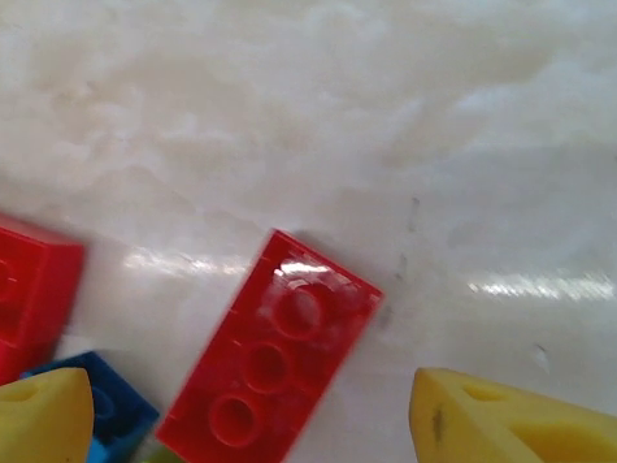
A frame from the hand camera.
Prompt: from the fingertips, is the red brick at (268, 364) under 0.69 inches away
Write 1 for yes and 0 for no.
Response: 0

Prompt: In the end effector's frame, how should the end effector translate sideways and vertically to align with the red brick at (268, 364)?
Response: 0.2 inches to the right, 1.0 inches down

